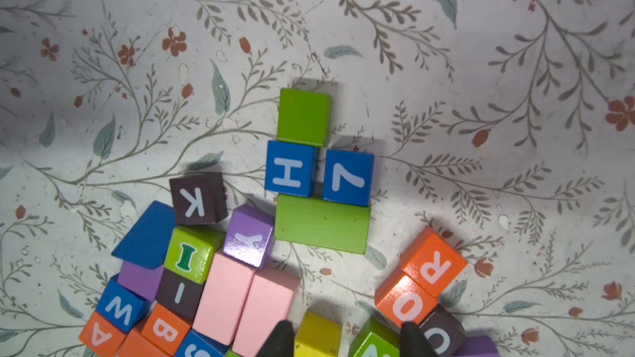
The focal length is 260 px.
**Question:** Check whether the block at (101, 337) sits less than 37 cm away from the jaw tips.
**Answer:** yes

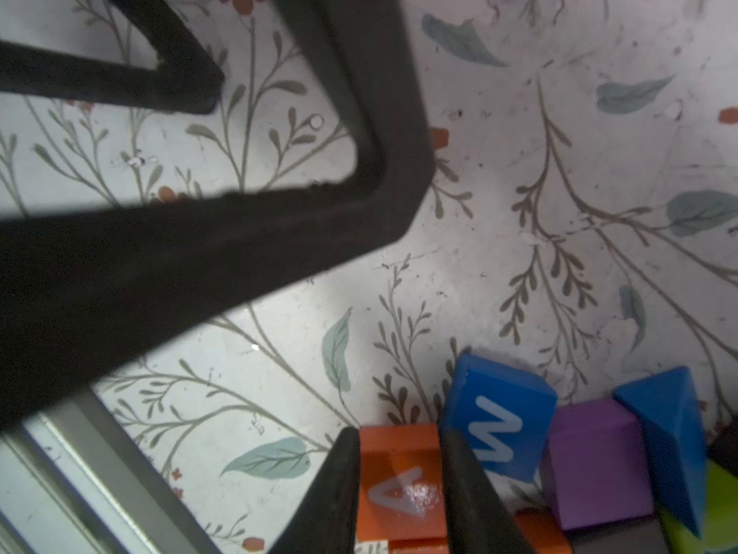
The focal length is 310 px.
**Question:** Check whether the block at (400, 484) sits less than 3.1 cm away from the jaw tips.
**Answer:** yes

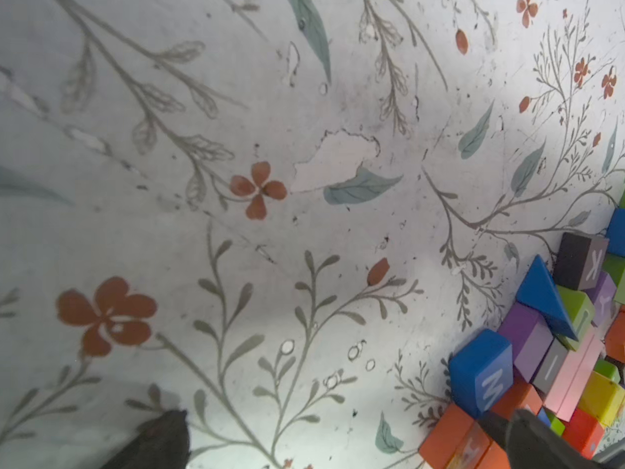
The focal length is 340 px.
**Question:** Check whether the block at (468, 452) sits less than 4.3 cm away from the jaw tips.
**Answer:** no

